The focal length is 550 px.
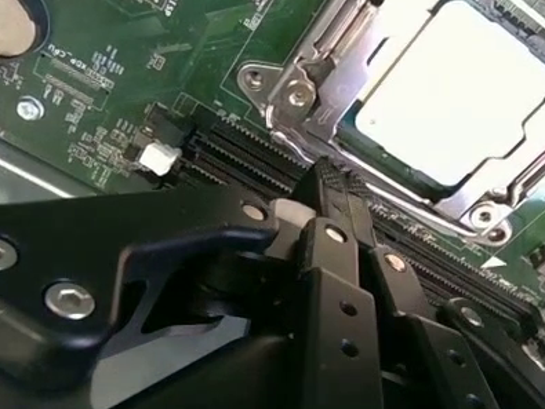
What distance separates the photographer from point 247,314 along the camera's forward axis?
112mm

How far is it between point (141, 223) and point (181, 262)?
0.034ft

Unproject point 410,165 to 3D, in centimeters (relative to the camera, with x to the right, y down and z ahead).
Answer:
(4.0, -1.1, 15.9)

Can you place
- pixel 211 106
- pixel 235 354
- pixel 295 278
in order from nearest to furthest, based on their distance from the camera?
pixel 235 354, pixel 295 278, pixel 211 106

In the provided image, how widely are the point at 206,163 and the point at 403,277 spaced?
0.075m

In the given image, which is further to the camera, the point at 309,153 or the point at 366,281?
the point at 309,153

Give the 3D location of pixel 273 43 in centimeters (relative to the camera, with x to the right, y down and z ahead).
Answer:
(0.0, -4.4, 15.2)

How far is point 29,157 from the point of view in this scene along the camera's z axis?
0.180 meters

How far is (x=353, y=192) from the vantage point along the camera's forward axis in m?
0.151

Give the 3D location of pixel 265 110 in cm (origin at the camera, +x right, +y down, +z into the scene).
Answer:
(-0.2, -2.7, 15.8)

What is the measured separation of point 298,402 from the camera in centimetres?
6.8

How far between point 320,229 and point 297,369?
1.81 inches

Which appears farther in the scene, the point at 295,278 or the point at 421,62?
the point at 421,62

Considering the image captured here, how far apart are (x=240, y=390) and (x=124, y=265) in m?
0.026

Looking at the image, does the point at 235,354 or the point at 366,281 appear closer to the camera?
the point at 235,354

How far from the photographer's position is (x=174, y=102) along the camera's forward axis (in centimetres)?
16.4

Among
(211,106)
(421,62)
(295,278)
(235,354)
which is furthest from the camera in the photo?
(211,106)

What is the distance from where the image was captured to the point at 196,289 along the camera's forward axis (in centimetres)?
10.6

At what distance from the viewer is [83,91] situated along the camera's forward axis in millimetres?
165

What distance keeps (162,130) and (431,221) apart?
0.088 metres

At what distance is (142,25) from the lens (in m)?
0.153

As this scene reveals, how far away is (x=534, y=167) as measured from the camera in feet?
0.520
